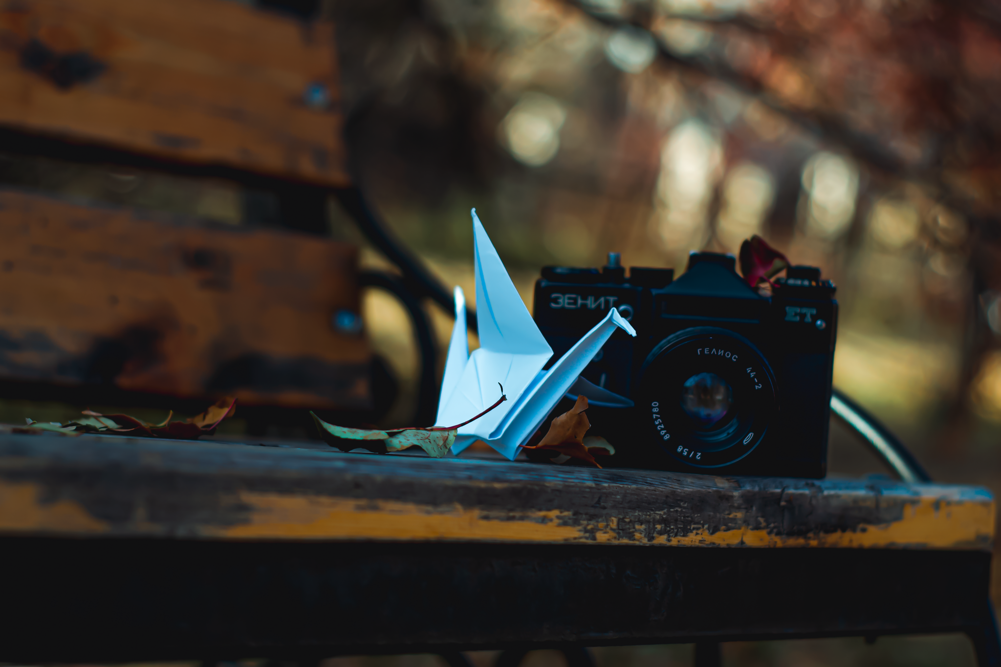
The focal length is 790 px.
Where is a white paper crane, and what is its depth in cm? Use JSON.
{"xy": [511, 361], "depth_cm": 34.1}
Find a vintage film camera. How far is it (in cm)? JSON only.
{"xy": [705, 363], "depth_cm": 35.1}
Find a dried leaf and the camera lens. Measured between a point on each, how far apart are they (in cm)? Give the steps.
Dried leaf: at (395, 436), depth ≈ 32.1 cm
Camera lens: at (706, 396), depth ≈ 35.8 cm
Gap across the image ≈ 13.5 cm
Depth gap = 35.8 - 32.1 = 3.7 cm
Distance = √(gap across the image² + depth gap²) = √(13.5² + 3.7²) = 14.0 cm
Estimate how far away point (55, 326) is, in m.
0.507
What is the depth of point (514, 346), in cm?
34.2
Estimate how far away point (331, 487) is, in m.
0.254
